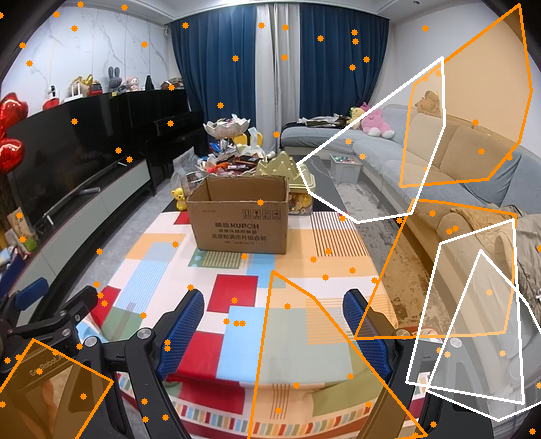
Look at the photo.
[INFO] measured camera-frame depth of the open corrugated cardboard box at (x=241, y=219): 0.464 m.
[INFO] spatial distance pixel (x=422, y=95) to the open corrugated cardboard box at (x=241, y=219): 2.597 m.
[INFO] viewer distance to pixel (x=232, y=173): 0.739 m.
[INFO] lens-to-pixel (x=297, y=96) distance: 2.359 m.
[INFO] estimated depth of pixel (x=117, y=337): 0.306 m.
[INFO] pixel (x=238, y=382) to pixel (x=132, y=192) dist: 1.763 m.
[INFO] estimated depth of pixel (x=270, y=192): 0.577 m.
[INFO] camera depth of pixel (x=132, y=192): 1.466 m.
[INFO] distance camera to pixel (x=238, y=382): 0.270 m.
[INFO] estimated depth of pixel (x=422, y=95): 1.536 m.
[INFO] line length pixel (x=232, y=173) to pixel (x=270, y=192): 0.242 m.
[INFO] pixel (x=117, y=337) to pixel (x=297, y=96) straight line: 2.978 m.
